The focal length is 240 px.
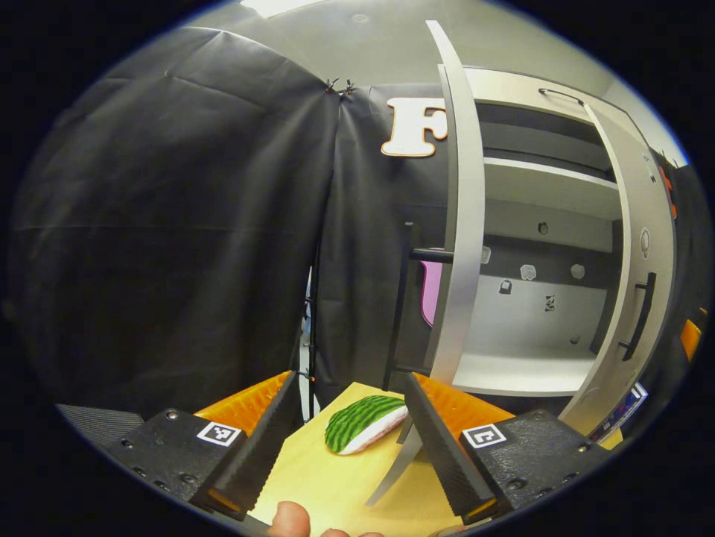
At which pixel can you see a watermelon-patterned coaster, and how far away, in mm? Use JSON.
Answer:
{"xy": [365, 423], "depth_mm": 469}

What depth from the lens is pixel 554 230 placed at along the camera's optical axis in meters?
0.493

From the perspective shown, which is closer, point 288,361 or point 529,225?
point 529,225

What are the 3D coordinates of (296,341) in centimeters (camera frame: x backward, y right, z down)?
(-76.7, -21.2, 28.4)

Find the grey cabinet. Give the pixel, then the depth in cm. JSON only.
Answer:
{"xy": [521, 365], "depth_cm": 40.0}

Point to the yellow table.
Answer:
(328, 485)

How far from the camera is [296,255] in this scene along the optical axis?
0.727 metres

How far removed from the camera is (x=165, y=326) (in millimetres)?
359

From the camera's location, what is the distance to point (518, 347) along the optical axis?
51.0 cm

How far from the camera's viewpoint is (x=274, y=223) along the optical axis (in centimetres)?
62.7

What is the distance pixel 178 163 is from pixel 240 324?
461 millimetres

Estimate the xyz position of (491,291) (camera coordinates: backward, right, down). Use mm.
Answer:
(-586, 374, 73)

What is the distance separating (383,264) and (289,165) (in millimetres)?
455

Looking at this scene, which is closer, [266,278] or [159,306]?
[159,306]

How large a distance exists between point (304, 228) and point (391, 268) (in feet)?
1.027

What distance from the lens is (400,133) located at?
0.698 meters

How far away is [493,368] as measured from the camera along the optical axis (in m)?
0.401

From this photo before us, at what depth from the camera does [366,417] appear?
48.7 cm

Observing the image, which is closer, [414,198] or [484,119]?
[484,119]

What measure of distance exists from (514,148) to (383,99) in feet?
1.836
